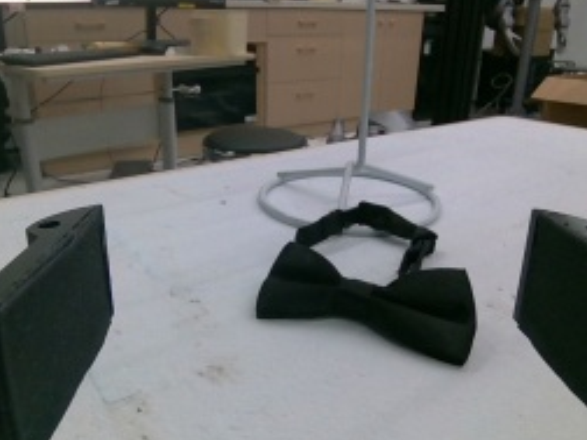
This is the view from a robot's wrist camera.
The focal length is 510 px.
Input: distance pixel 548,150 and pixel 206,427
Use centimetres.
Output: 50.7
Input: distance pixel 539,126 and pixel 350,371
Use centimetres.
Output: 57.0
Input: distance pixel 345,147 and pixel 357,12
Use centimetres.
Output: 285.3
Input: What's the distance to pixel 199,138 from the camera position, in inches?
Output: 111.4
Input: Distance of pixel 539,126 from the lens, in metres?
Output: 0.663
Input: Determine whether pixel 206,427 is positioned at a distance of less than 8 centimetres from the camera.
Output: nope
